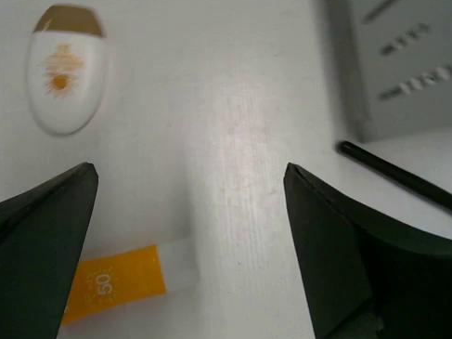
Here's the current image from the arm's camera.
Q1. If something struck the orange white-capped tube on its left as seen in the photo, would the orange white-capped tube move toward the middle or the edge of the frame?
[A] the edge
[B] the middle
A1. [B] the middle

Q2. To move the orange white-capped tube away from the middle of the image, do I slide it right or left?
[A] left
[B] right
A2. [A] left

